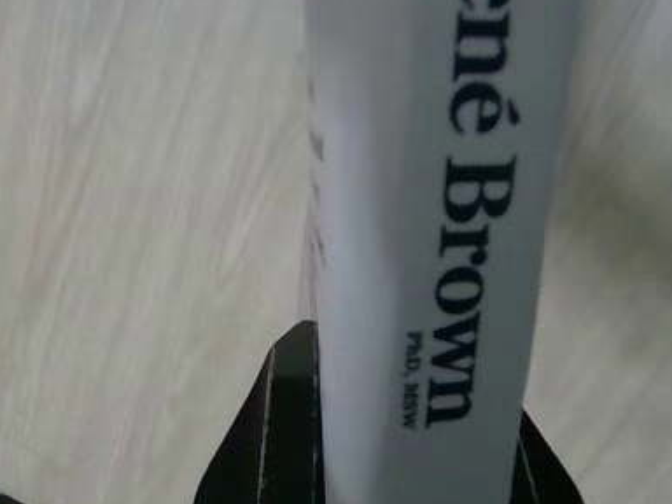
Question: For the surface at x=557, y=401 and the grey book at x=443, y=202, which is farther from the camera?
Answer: The surface at x=557, y=401.

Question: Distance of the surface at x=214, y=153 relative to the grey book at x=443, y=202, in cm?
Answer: Around 46.9 centimetres.

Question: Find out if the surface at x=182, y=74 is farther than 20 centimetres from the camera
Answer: Yes.

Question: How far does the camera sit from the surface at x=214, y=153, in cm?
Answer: Around 50.7 centimetres.

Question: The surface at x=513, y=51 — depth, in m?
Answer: Around 0.048 metres.

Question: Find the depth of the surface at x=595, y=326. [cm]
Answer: Around 48.3 centimetres.

